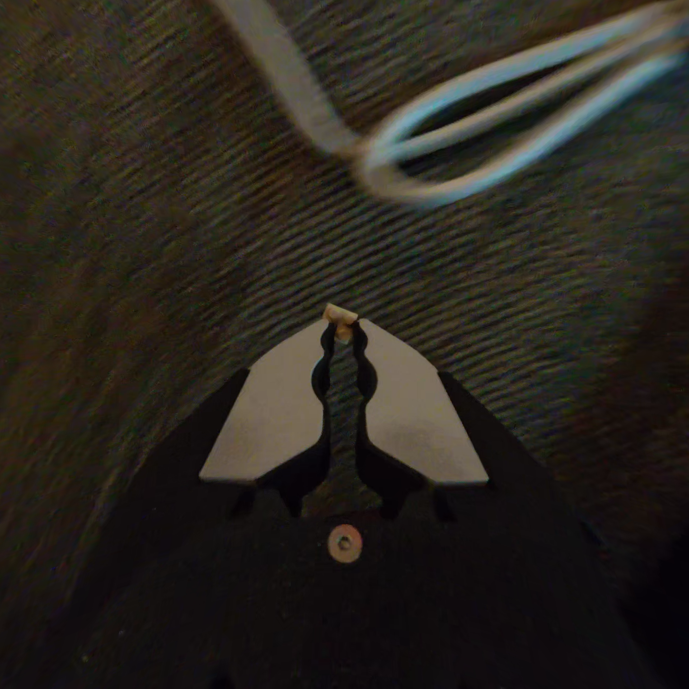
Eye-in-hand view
<question>Let me know the depth of the spot at (155,242).
A) 18 centimeters
B) 29 centimeters</question>
<answer>A) 18 centimeters</answer>
<question>From the camera, how far is the spot at (326,115)?
A) 36 centimeters
B) 17 centimeters</question>
<answer>B) 17 centimeters</answer>
<question>How far does the camera sit from the spot at (594,33)?
A) 8 centimeters
B) 5 centimeters
C) 14 centimeters
D) 3 centimeters</question>
<answer>C) 14 centimeters</answer>
<question>how far the spot at (326,115) from the spot at (594,33)
A) 8 centimeters
B) 13 centimeters</question>
<answer>B) 13 centimeters</answer>
<question>Which sits closer to the camera, the spot at (18,237) or the spot at (577,181), in this frame?
A) the spot at (577,181)
B) the spot at (18,237)</question>
<answer>A) the spot at (577,181)</answer>
<question>Work out how far the spot at (127,64) is from the camera's viewpoint.
A) 10 centimeters
B) 17 centimeters</question>
<answer>B) 17 centimeters</answer>
<question>What is the depth value of the spot at (183,273)?
A) 12 centimeters
B) 18 centimeters
C) 28 centimeters</question>
<answer>B) 18 centimeters</answer>
